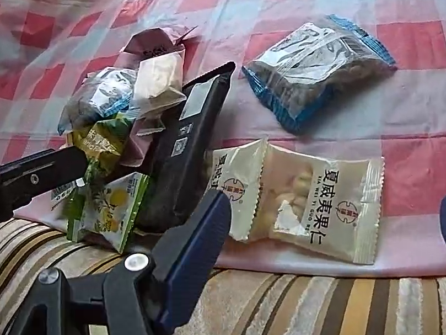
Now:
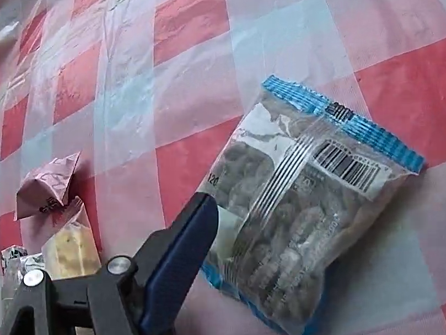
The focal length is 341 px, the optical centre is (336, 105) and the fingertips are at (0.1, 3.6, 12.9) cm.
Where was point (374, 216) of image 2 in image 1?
[361, 75]
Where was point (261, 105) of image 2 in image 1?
[323, 19]
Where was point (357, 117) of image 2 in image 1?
[368, 37]
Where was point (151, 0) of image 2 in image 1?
out of view
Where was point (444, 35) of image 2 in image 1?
[430, 20]
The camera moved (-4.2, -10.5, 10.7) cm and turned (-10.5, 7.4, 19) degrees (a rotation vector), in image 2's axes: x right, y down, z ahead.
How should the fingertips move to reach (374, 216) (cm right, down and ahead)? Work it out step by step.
Match in image 1: (361, 75)
Lens distortion: small
Corrected for the turn = (361, 75) rotated by (10.5, -7.4, -19) degrees = (296, 12)
Disparity in y = 12 - 216 = -204 px
Pixels from centre = 12 - 105 = -93 px
Depth = (focal length · move down - pixels from centre · move ahead) / disparity = (341 · (-10.5) - (-93) · 10.7) / (-204) = (-3580.5 - (-995.1)) / (-204) = -2585.4 / (-204) = 12.7 cm
Right of the camera ≈ 1.5 cm
Down from the camera ≈ 4.3 cm
From the fingertips = (right, down, depth) - fingertips = (1.5, 4.3, 12.7) - (0.1, 3.6, 12.9) = (1.4, 0.7, -0.2) cm
Would closing now pinch that exact spot? yes
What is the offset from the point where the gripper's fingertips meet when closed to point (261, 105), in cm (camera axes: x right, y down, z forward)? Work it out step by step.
Match in image 1: (323, 19)
Lens distortion: small
Corrected for the turn = (323, 19) rotated by (10.5, -7.4, -19) degrees = (236, -35)
Disparity in y = -35 - 105 = -140 px
Pixels from centre = -35 - 105 = -140 px
Depth = (focal length · move down - pixels from centre · move ahead) / disparity = (341 · (-10.5) - (-140) · 10.7) / (-140) = (-3580.5 - (-1498)) / (-140) = -2082.5 / (-140) = 14.9 cm
Right of the camera = (x - centre x) · depth / focal length = (261 - 336) · 14.9 / 341 = -3.3 cm
Down from the camera = (y - centre y) · depth / focal length = (105 - 105) · 14.9 / 341 = 0.0 cm
From the fingertips = (right, down, depth) - fingertips = (-3.3, 0.0, 14.9) - (0.1, 3.6, 12.9) = (-3.4, -3.6, 2.0) cm
Would closing now pinch that exact spot? no
